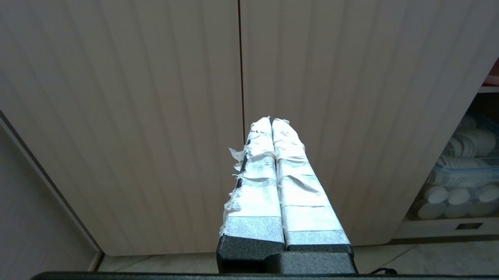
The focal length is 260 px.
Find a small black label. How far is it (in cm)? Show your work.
Location: (472, 226)
Edges: (457, 226), (480, 225)
Size in pixels = √((480 − 457)² + (226 − 225)²) = 23 px
Real size ≈ 6.4 cm
Depth = focal length × real size / size in pixels = 260 × 6.4 / 23 = 72.3 cm
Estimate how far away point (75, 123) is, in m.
0.44
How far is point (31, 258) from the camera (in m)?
0.53
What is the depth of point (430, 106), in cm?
45.7
